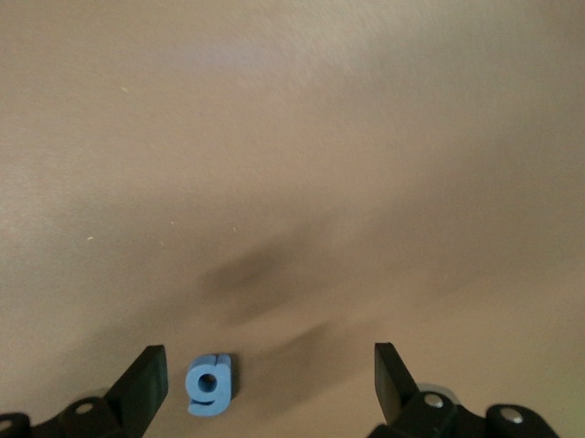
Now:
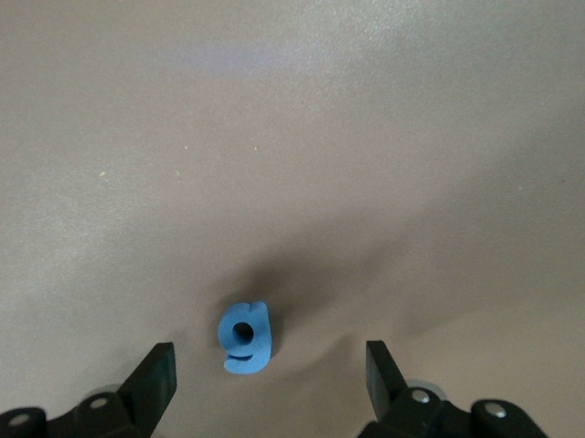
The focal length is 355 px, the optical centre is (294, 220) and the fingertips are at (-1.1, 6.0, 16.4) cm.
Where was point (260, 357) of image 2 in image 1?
[221, 402]
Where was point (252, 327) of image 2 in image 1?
[216, 377]
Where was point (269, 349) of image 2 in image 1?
[230, 396]
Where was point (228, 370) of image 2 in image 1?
[191, 412]
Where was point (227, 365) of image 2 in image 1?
[190, 409]
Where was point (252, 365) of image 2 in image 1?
[214, 408]
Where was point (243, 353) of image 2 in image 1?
[206, 399]
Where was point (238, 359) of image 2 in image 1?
[201, 403]
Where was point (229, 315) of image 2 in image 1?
[197, 367]
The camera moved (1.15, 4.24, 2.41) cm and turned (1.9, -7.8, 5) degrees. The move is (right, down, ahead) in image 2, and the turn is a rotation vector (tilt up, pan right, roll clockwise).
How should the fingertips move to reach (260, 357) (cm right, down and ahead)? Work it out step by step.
Match in image 1: (221, 402)
Lens distortion: small
With the camera's turn undone = (221, 402) rotated by (-1.9, 7.8, -5) degrees = (286, 418)
Shift in y = 418 - 357 = 61 px
Pixels from centre = 418 - 220 = 198 px
Depth = (focal length * move down - pixels from centre * move ahead) / shift = (355 * 4.24 - 198 * 2.41) / 61 = (1505.2 - 477.18) / 61 = 1028.02 / 61 = 16.9 cm
Right of the camera = (x - centre x) * depth / focal length = (260 - 294) * 16.9 / 355 = -1.6 cm
Down from the camera = (y - centre y) * depth / focal length = (357 - 220) * 16.9 / 355 = 6.5 cm
From the fingertips = (right, down, depth) - fingertips = (-1.6, 6.5, 16.9) - (-1.1, 6.0, 16.4) = (-0.5, 0.5, 0.5) cm
Between the fingers? yes
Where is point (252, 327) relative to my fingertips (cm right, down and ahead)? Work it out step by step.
Match in image 1: (216, 377)
Lens distortion: small
With the camera's turn undone = (216, 377) rotated by (-1.9, 7.8, -5) degrees = (279, 392)
Shift in y = 392 - 327 = 65 px
Pixels from centre = 392 - 220 = 172 px
Depth = (focal length * move down - pixels from centre * move ahead) / shift = (355 * 4.24 - 172 * 2.41) / 65 = (1505.2 - 414.52) / 65 = 1090.68 / 65 = 16.8 cm
Right of the camera = (x - centre x) * depth / focal length = (252 - 294) * 16.8 / 355 = -2.0 cm
Down from the camera = (y - centre y) * depth / focal length = (327 - 220) * 16.8 / 355 = 5.1 cm
From the fingertips = (right, down, depth) - fingertips = (-2.0, 5.1, 16.8) - (-1.1, 6.0, 16.4) = (-0.9, -0.9, 0.4) cm
Between the fingers? maybe
